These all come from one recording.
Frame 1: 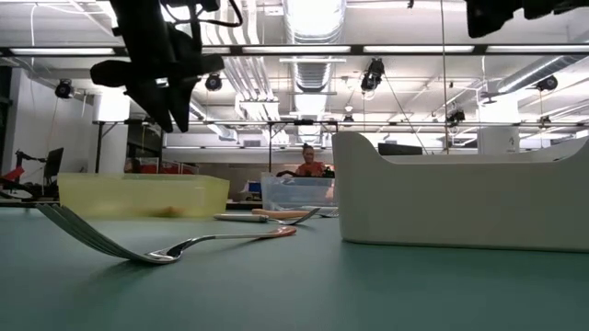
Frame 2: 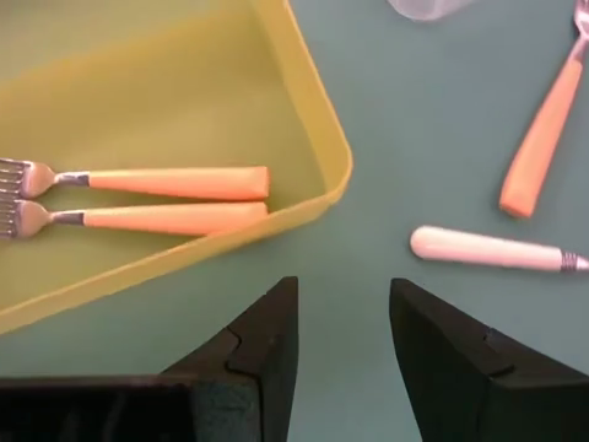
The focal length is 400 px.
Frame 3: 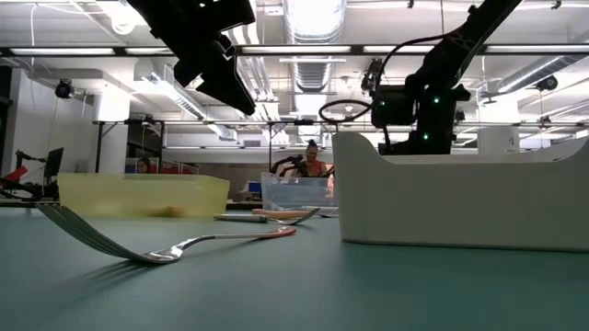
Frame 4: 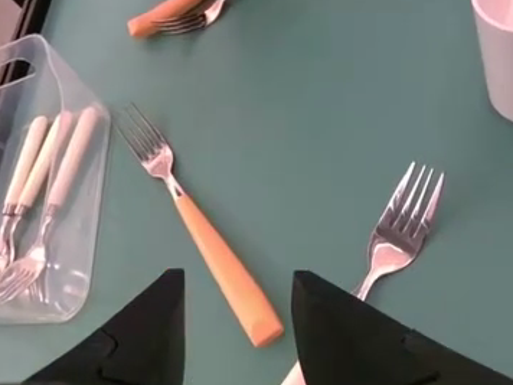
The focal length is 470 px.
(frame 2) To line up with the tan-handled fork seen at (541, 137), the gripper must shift right.
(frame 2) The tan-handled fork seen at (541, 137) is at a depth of 9 inches.
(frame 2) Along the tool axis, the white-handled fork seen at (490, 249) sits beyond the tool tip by 4 inches.
